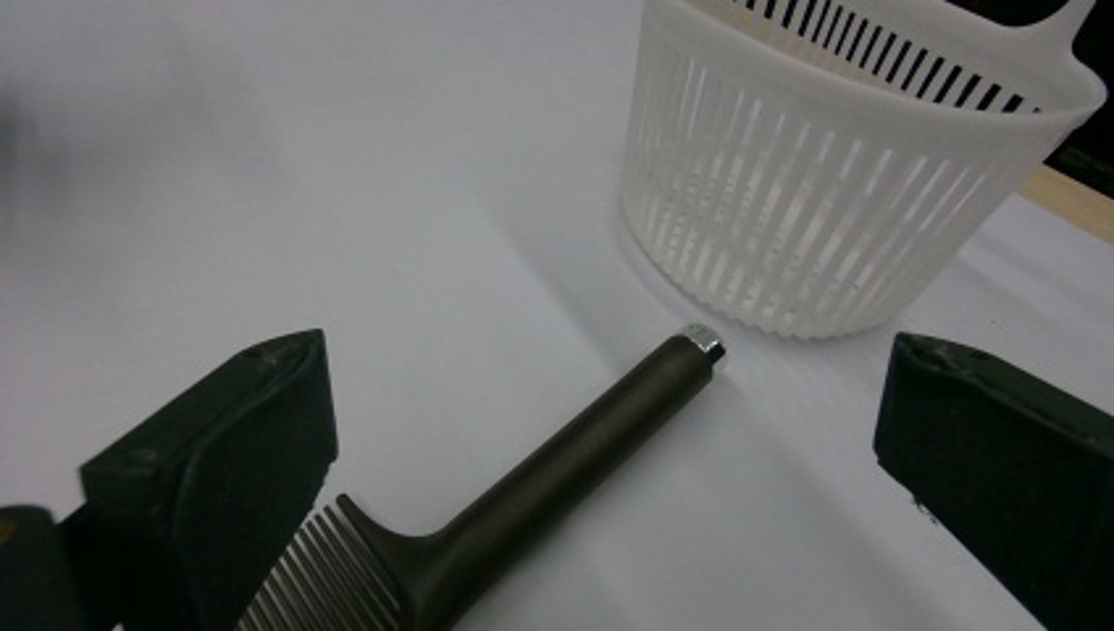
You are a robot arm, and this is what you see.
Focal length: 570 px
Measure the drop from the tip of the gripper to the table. Roughly 6.7cm.
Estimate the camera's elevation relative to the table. Roughly 15.3cm.
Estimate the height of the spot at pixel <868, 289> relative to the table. Roughly 3.2cm.
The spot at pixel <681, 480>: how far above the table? Roughly 0.0cm.
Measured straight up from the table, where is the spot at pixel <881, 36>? Roughly 7.9cm.
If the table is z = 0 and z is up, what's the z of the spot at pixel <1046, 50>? Roughly 9.5cm.
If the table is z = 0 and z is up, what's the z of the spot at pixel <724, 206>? Roughly 4.6cm.
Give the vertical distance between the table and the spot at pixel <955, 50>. Roughly 8.6cm.
